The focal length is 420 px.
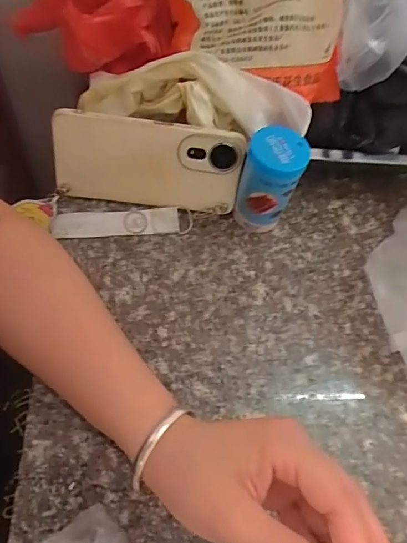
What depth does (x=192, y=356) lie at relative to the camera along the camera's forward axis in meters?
0.333

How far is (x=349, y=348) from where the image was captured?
0.354 metres

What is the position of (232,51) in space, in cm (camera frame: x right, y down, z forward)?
(2.5, -18.7, 35.4)

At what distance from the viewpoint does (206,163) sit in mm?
367

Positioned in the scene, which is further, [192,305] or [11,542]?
[192,305]

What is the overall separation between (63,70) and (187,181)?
302 mm

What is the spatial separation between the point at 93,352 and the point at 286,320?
0.173m

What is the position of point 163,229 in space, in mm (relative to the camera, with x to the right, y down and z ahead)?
(-37, -39, 385)

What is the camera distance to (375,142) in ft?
1.259

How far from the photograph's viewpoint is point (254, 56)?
0.357 meters

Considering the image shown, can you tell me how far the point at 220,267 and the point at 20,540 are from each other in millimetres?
244

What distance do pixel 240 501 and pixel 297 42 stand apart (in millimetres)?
349

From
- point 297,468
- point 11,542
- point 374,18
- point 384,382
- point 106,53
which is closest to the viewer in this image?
point 297,468

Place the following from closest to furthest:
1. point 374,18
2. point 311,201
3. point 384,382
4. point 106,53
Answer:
point 374,18
point 384,382
point 106,53
point 311,201

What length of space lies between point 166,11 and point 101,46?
6.6 cm

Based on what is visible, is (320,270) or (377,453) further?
(320,270)

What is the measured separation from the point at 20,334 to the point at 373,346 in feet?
0.922

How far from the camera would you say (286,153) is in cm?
33.3

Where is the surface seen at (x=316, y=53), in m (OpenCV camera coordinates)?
(0.099, -0.191, 0.364)

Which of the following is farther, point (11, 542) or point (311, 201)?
point (311, 201)

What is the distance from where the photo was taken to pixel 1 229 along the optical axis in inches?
11.28

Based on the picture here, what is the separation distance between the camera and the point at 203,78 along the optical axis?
0.345m

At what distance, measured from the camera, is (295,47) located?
35.6 cm
